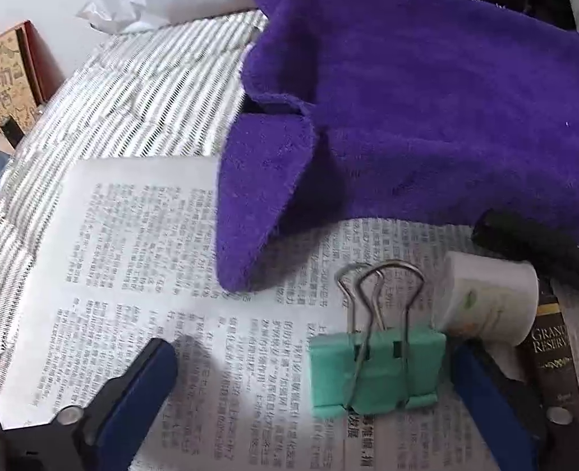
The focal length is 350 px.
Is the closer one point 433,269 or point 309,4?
point 433,269

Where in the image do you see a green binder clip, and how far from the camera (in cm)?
(376,370), 9.3 cm

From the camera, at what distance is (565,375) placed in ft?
0.286

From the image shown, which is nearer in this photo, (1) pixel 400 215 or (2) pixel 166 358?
(2) pixel 166 358

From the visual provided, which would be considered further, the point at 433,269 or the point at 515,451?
the point at 433,269

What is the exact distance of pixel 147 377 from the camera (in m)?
0.088

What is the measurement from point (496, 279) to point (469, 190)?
0.127 feet

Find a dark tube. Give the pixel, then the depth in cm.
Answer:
(553, 359), 9.1 cm

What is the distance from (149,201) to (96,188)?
0.037m

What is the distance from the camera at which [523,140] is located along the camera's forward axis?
15.6 centimetres

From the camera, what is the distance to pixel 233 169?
0.113m

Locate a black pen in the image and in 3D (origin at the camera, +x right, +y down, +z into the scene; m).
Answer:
(550, 255), at (0.101, 0.007, 0.106)

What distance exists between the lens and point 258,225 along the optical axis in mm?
105

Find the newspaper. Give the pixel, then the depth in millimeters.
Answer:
(141,260), 132 millimeters

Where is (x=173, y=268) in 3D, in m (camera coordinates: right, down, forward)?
(-0.046, 0.013, 0.129)

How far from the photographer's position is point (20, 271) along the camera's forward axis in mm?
137

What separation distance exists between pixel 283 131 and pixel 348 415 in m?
0.094

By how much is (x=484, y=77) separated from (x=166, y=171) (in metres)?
0.209

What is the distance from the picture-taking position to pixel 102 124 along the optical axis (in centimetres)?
19.0

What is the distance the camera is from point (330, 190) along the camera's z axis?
122 mm

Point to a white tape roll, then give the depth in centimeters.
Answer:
[486, 302], 9.0 centimeters

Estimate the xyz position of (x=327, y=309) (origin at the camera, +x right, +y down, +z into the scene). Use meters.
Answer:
(0.013, 0.026, 0.119)
